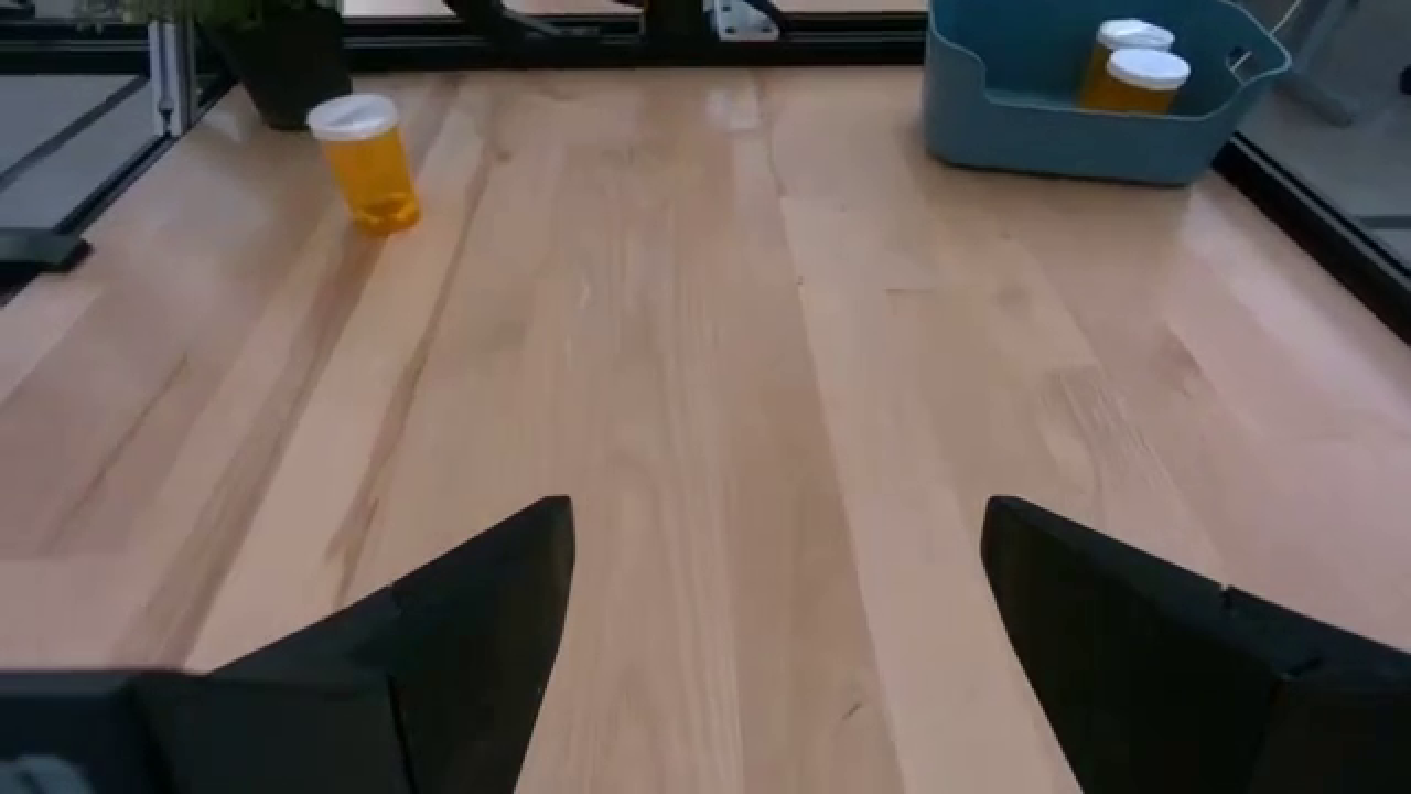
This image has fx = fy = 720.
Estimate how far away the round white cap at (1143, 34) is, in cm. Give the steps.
Physical size ≈ 4.7 cm
Opposite edges: (1099, 34), (1171, 34)
Size in pixels = 1171 - 1099 = 72 px
Distance from the camera = focal length * physical size / size in pixels = 720 * 4.7 / 72 = 47.0 cm
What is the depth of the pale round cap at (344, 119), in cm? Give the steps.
Physical size ≈ 4.3 cm
Opposite edges: (311, 128), (392, 108)
Size in pixels = sqrt((392 - 311)^2 + (128 - 108)^2) = 83 px
Distance from the camera = focal length * physical size / size in pixels = 720 * 4.3 / 83 = 37.3 cm
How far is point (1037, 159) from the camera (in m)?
0.45
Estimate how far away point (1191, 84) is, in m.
0.49
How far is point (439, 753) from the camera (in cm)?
6.6
